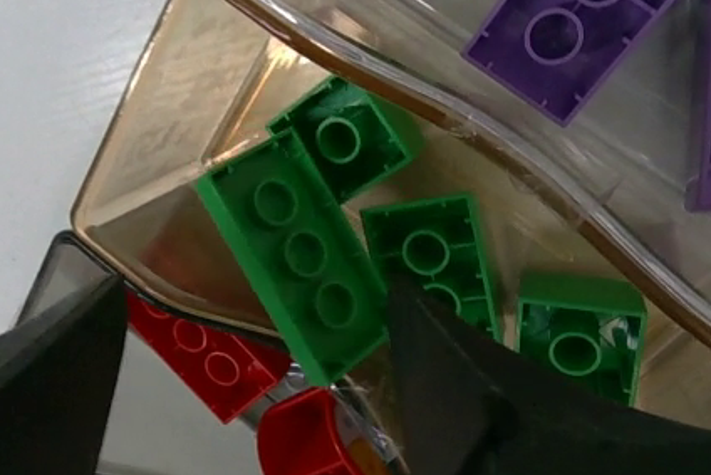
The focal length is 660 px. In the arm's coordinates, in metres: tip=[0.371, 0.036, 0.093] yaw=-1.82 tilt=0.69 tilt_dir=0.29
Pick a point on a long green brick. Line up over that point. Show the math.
Long green brick: at (292, 240)
Where the gripper would land: (296, 254)
Offset right in the image ≈ -0.003 m
Offset up in the image ≈ 0.002 m
Image right, in the arm's axes = (cos(yaw), sin(yaw)) = (cos(-1.82), sin(-1.82)) = (-0.247, -0.969)
Image up, in the arm's axes = (-sin(yaw), cos(yaw)) = (0.969, -0.247)
Move = offset right × image right + offset up × image up = -0.003 × (-0.247, -0.969) + 0.002 × (0.969, -0.247) = (0.003, 0.002) m
New position = tip + move = (0.371, 0.036) + (0.003, 0.002) = (0.374, 0.038) m
Length of the move = √(0.003² + 0.002²) = 0.004 m
Lined up to begin with (within 0.02 m)? 0.004 < 0.02, so yes
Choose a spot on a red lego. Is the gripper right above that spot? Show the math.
Red lego: at (322, 467)
Where the gripper would land: (296, 254)
Offset right in the image ≈ 0.005 m
Offset up in the image ≈ -0.070 m
Image right, in the arm's axes = (cos(yaw), sin(yaw)) = (cos(-1.82), sin(-1.82)) = (-0.247, -0.969)
Image up, in the arm's axes = (-sin(yaw), cos(yaw)) = (0.969, -0.247)
Move = offset right × image right + offset up × image up = 0.005 × (-0.247, -0.969) + (-0.070) × (0.969, -0.247) = (-0.069, 0.012) m
New position = tip + move = (0.371, 0.036) + (-0.069, 0.012) = (0.302, 0.048) m
Length of the move = √((-0.069)² + 0.012²) = 0.070 m
Lined up (within 0.02 m)? 0.070 ≥ 0.02, so no
